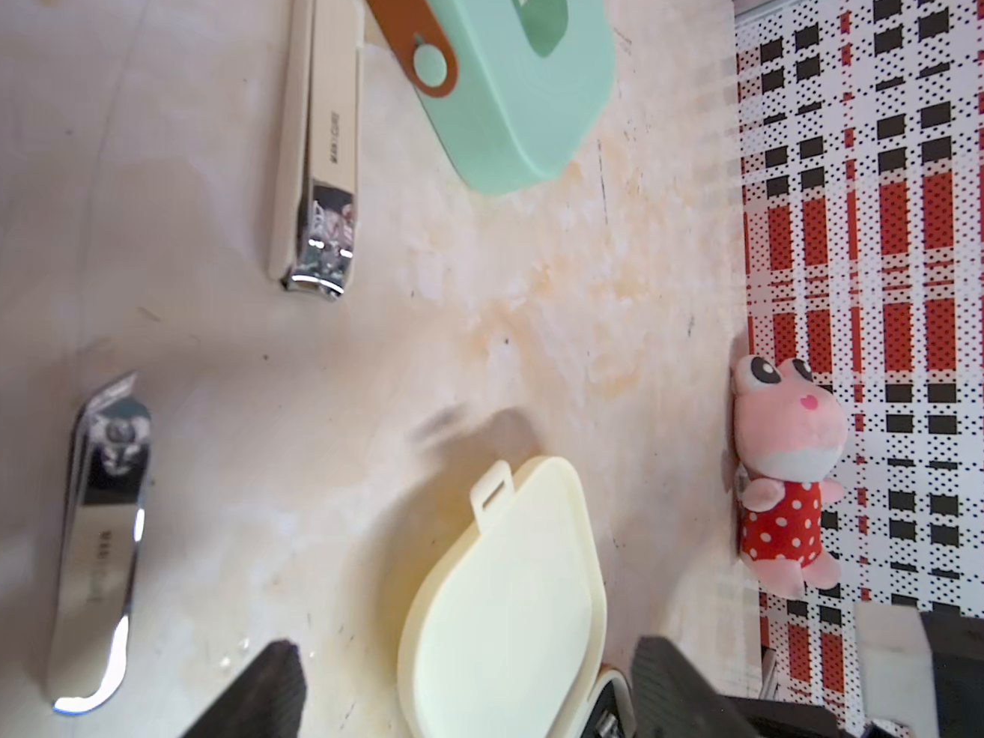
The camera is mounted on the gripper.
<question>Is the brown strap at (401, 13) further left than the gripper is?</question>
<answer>Yes</answer>
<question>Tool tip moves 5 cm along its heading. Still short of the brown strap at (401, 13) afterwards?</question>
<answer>Yes</answer>
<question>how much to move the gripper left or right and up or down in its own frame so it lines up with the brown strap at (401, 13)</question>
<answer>Left 1.9 cm; up 11.1 cm</answer>
